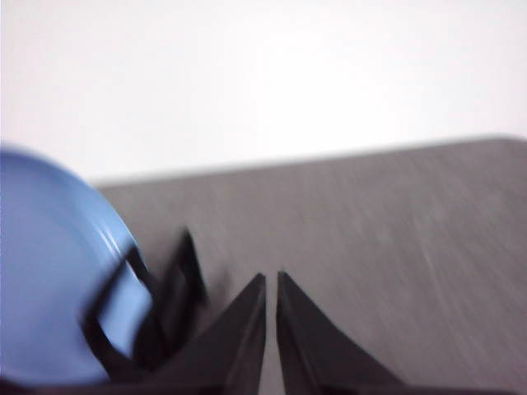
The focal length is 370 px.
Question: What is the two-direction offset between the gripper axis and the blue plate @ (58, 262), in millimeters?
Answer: Left by 187 millimeters, down by 101 millimeters.

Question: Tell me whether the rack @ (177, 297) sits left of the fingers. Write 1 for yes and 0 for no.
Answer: 1

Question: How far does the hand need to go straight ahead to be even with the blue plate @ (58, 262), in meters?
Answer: 0.181 meters.

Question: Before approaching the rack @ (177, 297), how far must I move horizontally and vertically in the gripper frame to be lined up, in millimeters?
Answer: Left by 79 millimeters, down by 121 millimeters.

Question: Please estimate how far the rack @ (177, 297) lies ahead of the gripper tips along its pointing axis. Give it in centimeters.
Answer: 15.7 centimeters.

